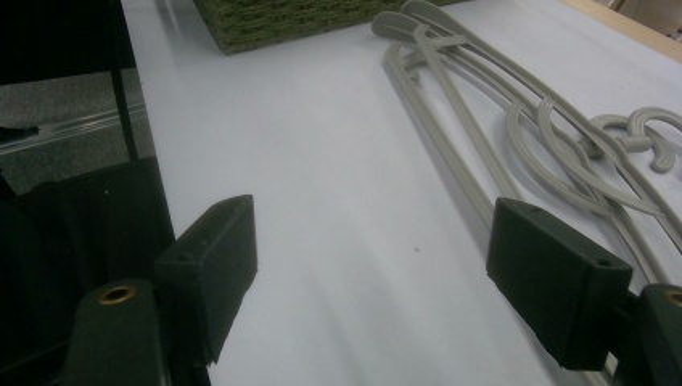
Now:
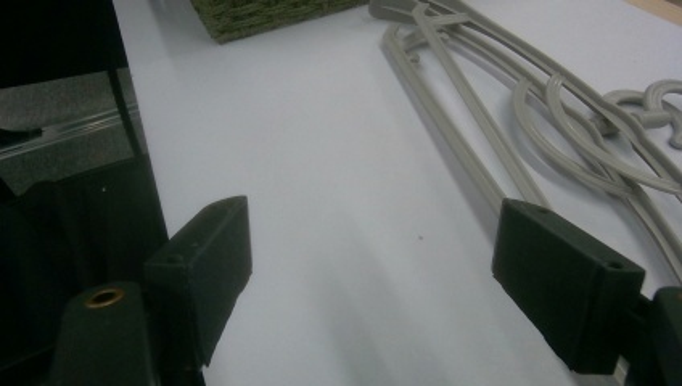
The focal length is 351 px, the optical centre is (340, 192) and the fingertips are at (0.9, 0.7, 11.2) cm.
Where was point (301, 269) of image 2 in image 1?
[302, 273]
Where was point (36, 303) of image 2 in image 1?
[39, 301]
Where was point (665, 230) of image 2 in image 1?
[644, 250]
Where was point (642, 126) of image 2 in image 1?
[625, 150]
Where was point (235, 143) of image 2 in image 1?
[241, 150]
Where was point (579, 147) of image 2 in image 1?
[567, 167]
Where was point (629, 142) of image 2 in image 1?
[613, 165]
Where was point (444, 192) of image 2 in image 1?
[440, 206]
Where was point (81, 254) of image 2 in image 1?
[83, 254]
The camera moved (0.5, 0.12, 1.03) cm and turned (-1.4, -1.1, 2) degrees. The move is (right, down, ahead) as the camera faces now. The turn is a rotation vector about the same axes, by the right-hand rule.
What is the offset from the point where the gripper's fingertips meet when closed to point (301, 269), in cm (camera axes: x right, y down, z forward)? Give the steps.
Match in image 1: (302, 273)
Lens distortion: small
With the camera's turn undone = (302, 273) rotated by (1.4, 1.1, -2) degrees = (312, 265)
Parallax in x = 312 - 301 = 11 px
Pixels from centre = 312 - 340 = -28 px
Depth = (focal length * move right - pixels from centre * move ahead) / parallax = (351 * 0.5 - (-28) * 1.03) / 11 = (175.5 - (-28.84)) / 11 = 204.34 / 11 = 18.6 cm
Right of the camera = (x - centre x) * depth / focal length = (301 - 340) * 18.6 / 351 = -2.1 cm
Down from the camera = (y - centre y) * depth / focal length = (269 - 192) * 18.6 / 351 = 4.1 cm
From the fingertips = (right, down, depth) - fingertips = (-2.1, 4.1, 18.6) - (0.9, 0.7, 11.2) = (-3.0, 3.4, 7.4) cm
Between the fingers? no
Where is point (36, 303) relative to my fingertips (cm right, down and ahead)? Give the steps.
Match in image 1: (39, 301)
Lens distortion: small
With the camera's turn undone = (39, 301) rotated by (1.4, 1.1, -2) degrees = (56, 300)
Parallax in x = 56 - 36 = 20 px
Pixels from centre = 56 - 340 = -284 px
Depth = (focal length * move right - pixels from centre * move ahead) / parallax = (351 * 0.5 - (-284) * 1.03) / 20 = (175.5 - (-292.52)) / 20 = 468.02 / 20 = 23.4 cm
Right of the camera: about -20.5 cm
Down from the camera: about 7.4 cm
From the fingertips = (right, down, depth) - fingertips = (-20.5, 7.4, 23.4) - (0.9, 0.7, 11.2) = (-21.4, 6.7, 12.2) cm
Between the fingers? no
